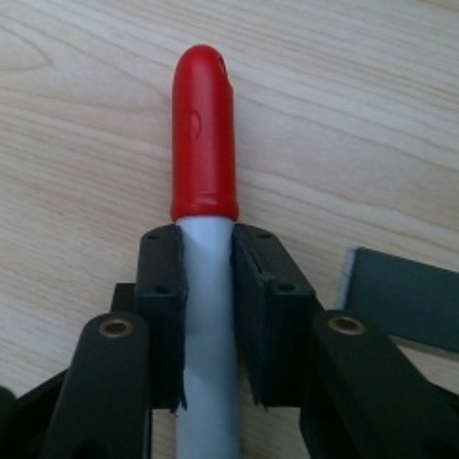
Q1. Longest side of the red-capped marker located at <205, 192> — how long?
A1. 4.0 cm

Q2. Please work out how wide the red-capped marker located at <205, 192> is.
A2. 1.3 cm

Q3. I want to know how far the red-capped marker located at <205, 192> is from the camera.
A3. 8.9 cm

